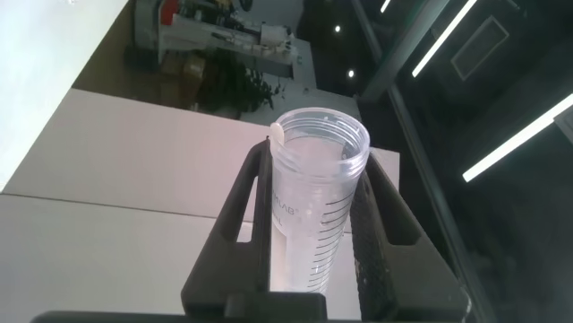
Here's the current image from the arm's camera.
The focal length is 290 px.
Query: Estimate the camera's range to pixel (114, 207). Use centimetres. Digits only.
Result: 100.3
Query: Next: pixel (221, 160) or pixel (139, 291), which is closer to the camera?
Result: pixel (139, 291)
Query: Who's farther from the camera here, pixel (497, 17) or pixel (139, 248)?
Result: pixel (497, 17)
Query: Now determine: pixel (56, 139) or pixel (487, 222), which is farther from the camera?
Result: pixel (487, 222)
